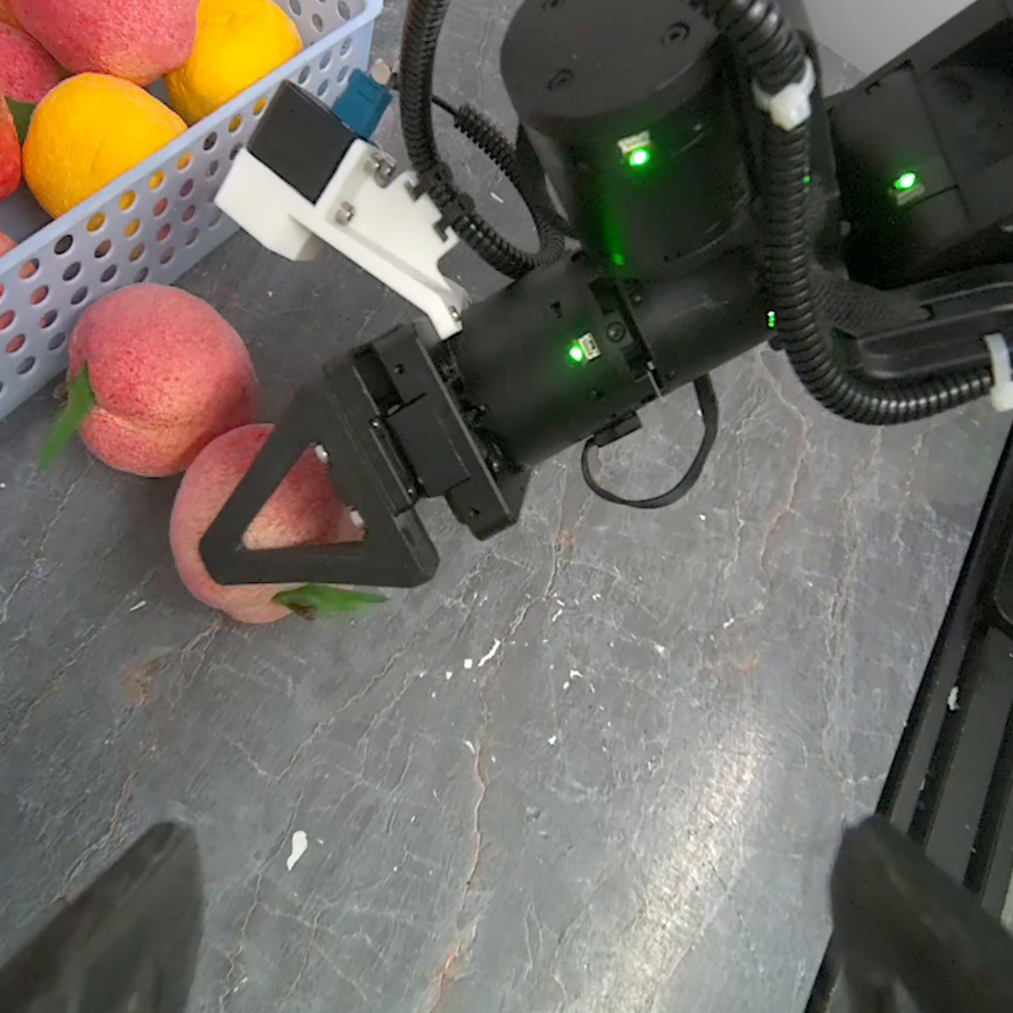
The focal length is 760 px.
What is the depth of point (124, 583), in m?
0.300
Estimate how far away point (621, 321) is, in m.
0.228
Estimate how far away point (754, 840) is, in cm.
31.9
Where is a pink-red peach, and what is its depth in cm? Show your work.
Position in the image: (162, 354)
Opposite edges: (79, 432), (224, 321)
Size in pixels = √((224 - 79)² + (432 - 321)²) = 183 px
Real size ≈ 6.6 cm
Distance = focal length · real size / size in pixels = 760 · 6.6 / 183 = 27.4 cm
